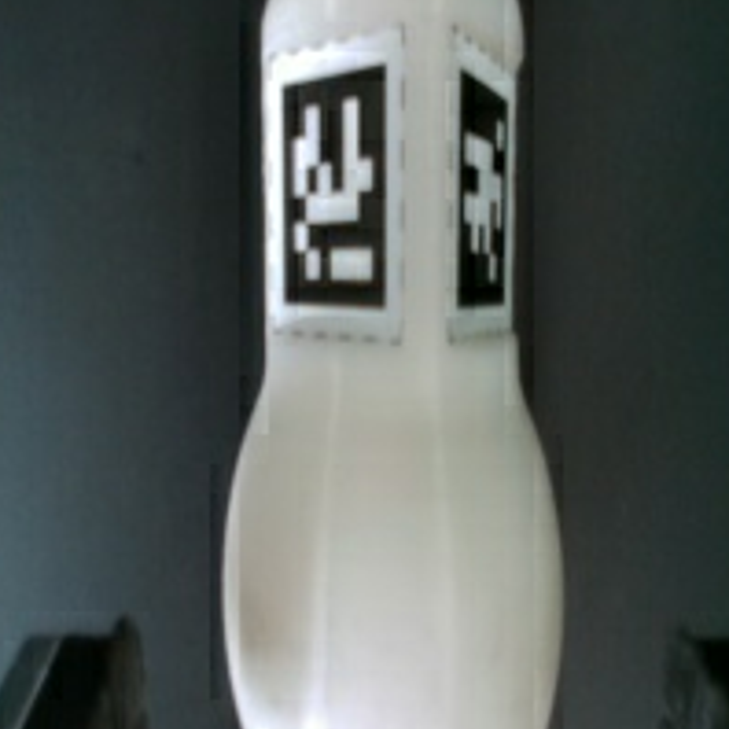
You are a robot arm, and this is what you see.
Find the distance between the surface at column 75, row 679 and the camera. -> 7.3cm
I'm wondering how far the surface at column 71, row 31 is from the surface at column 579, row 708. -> 14.8cm
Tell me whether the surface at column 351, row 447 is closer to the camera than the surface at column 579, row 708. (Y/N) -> Y
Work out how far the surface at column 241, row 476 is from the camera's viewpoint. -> 9.8cm
